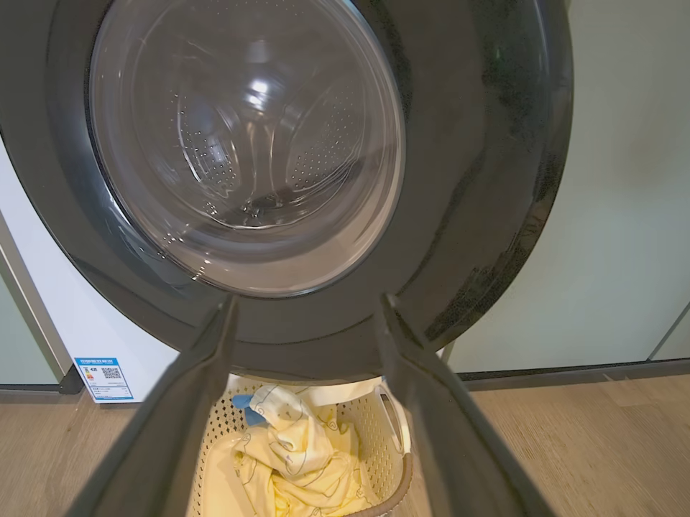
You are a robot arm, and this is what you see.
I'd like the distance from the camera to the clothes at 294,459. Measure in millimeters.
417 millimeters.
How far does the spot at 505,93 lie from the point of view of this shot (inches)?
8.2 inches.
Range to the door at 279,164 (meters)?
0.396 meters.
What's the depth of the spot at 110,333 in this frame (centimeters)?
48.4 centimeters.
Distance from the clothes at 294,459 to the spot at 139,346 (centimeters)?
28.9 centimeters.
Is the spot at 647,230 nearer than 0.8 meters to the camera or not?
Yes.
